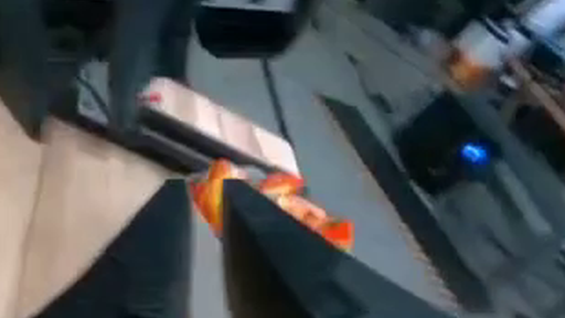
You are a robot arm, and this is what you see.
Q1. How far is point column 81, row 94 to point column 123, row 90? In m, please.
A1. 0.48 metres

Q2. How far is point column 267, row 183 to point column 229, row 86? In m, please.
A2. 2.43 metres

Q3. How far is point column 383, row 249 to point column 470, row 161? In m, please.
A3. 1.13 metres

